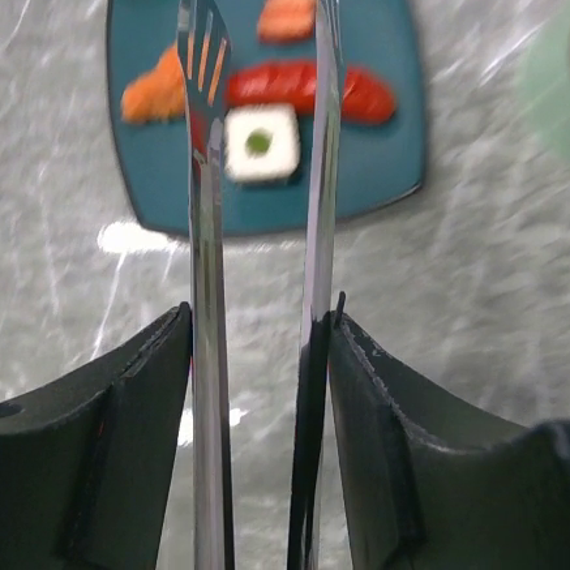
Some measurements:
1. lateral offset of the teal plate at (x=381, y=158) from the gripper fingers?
right 2.4 inches
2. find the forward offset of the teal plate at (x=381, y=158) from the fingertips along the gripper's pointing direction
5.9 inches
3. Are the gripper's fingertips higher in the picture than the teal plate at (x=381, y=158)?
no
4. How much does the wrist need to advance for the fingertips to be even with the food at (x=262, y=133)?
6.1 inches
